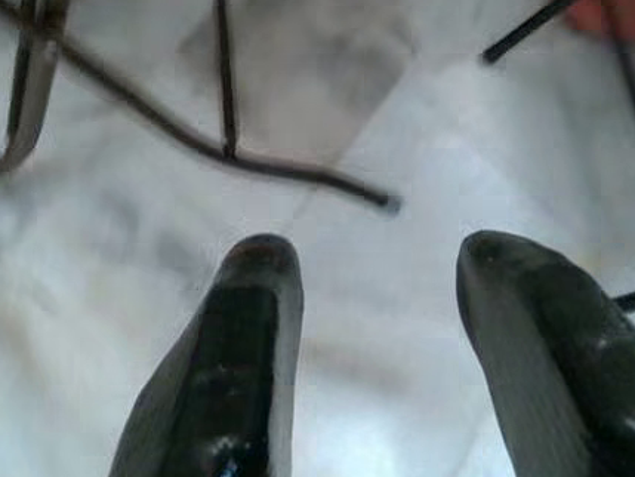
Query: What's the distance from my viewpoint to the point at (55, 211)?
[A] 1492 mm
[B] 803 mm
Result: B
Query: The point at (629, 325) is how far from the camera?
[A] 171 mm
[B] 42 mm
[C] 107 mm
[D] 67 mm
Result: D
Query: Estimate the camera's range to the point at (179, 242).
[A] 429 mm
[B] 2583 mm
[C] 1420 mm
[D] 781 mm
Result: D
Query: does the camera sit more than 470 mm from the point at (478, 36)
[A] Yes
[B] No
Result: A
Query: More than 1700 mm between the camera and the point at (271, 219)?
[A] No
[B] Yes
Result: A
